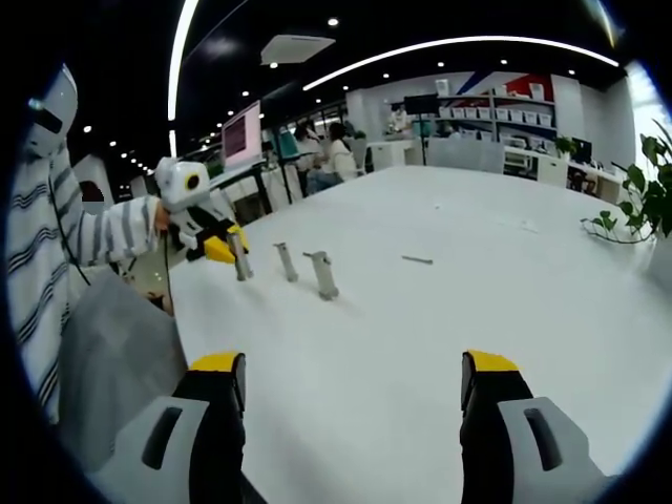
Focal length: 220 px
nearer the camera, pixel [204, 333] or pixel [394, 101] = pixel [204, 333]
pixel [413, 355] depth estimate (cm) = 19.8
farther target (pixel [447, 113], pixel [328, 385]) = pixel [447, 113]
lens-to-pixel [516, 132] distance (cm) = 302.9
estimated 3D distance, pixel [394, 101] to pixel [447, 113] (cm) = 144.8
camera range to pixel [446, 377] (cm) = 16.8
dist pixel [516, 132] to pixel [446, 377] (cm) = 515.5
Euclidean distance pixel [204, 333] to pixel [413, 355] (cm) = 28.2
